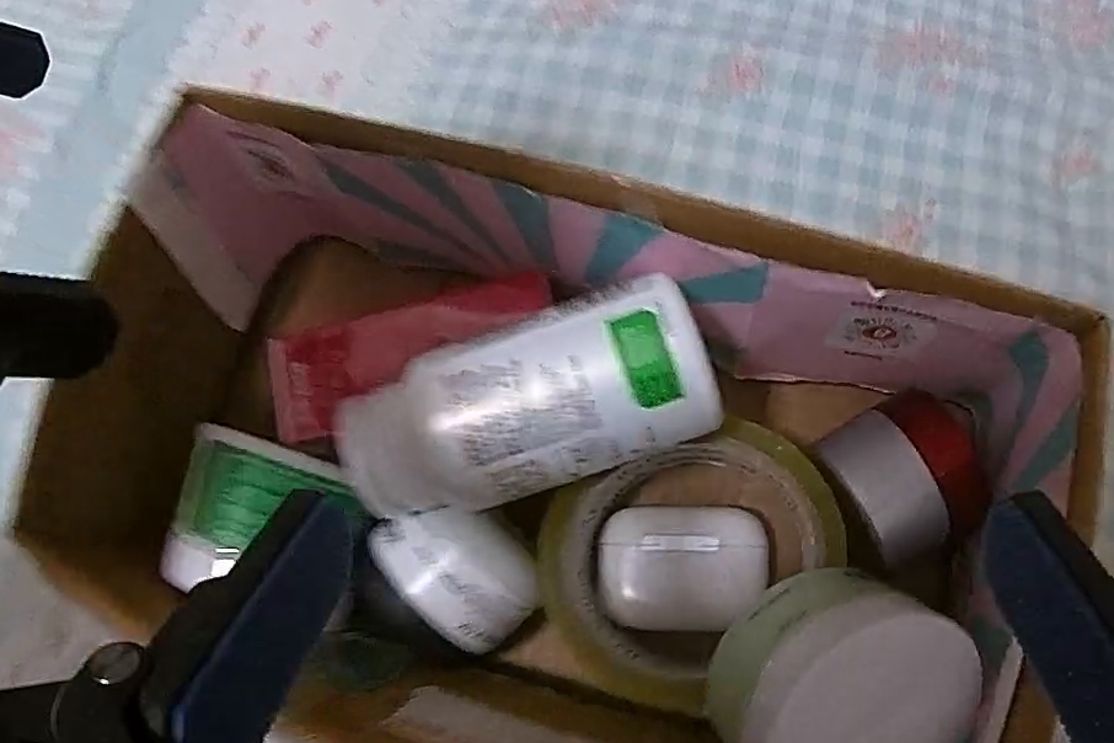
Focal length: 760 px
the silver lid seen at (906, 465) / the white lid seen at (845, 699) distance: 74 millimeters
point-to-point distance the smaller white bottle seen at (453, 576)–the white earbud case seen at (685, 565): 71 millimeters
Euclidean distance the green label seen at (647, 361) to the green-labelled jar seen at (231, 503): 131 millimeters
estimated depth of the white earbud case seen at (685, 565): 221 millimeters
